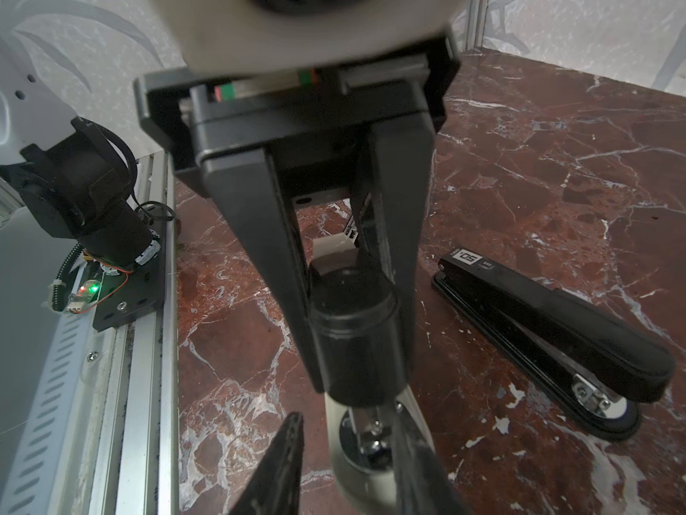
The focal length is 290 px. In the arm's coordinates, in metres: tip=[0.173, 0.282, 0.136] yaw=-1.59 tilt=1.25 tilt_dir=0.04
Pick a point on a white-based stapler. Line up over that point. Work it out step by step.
White-based stapler: at (364, 455)
Going straight down, the gripper lands at: (343, 430)
Error right in the picture: about 0.006 m
Error up in the picture: about -0.008 m
Picture right, in the arm's axes = (cos(yaw), sin(yaw)) = (cos(-1.59), sin(-1.59)) = (-0.019, -1.000)
Picture up, in the arm's axes = (-sin(yaw), cos(yaw)) = (1.000, -0.019)
Move = error right * picture right + error up * picture up = 0.006 * (-0.019, -1.000) + (-0.008) * (1.000, -0.019) = (-0.008, -0.006) m
New position = tip + move = (0.173, 0.282) + (-0.008, -0.006) = (0.165, 0.276) m
Distance to move = sqrt((-0.008)^2 + (-0.006)^2) = 0.010 m
Lined up to begin with (within 0.02 m)? 0.010 < 0.02, so yes
